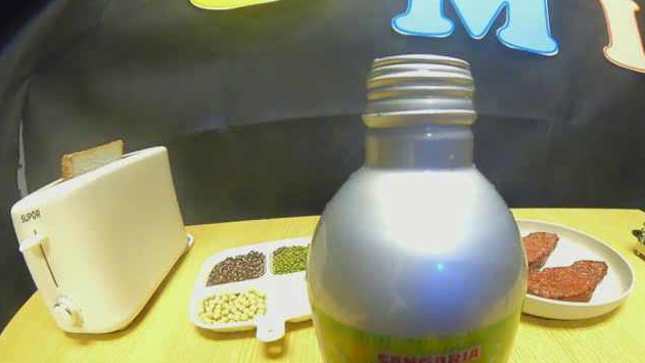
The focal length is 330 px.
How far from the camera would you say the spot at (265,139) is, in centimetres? 56.3cm from the camera.
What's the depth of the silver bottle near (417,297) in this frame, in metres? I'd estimate 0.065m.
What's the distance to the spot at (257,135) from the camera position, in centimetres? 56.2cm, roughly.
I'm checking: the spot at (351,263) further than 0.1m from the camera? no
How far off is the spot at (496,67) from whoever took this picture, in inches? 21.3in or so.
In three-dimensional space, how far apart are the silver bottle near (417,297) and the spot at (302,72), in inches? The distance is about 21.2in.
